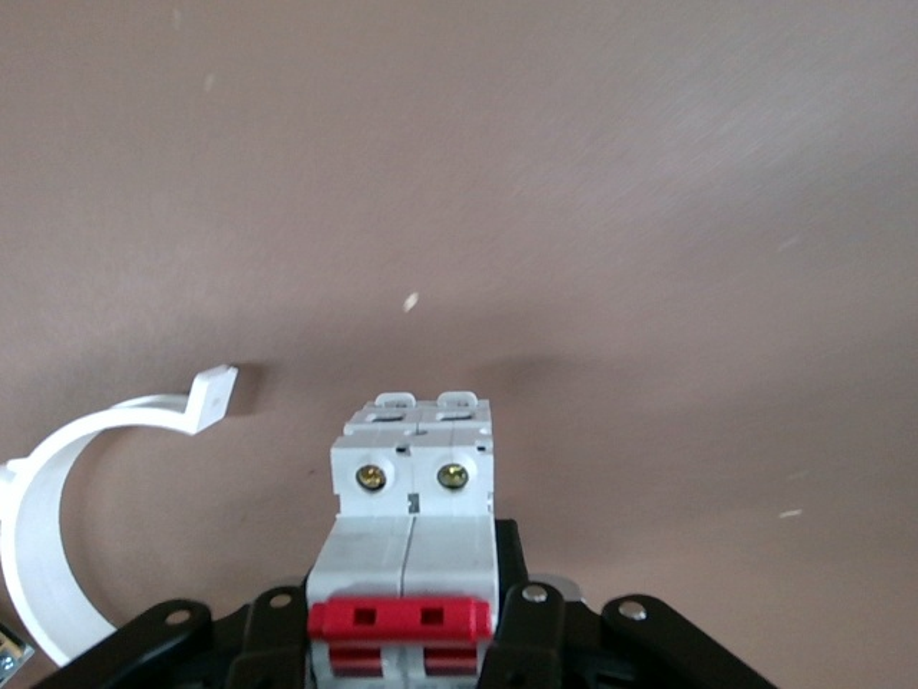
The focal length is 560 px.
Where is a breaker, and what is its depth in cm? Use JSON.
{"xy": [403, 584], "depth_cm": 10.5}
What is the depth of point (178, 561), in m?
0.223
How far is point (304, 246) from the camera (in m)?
0.199
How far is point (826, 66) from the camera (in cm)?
17.7
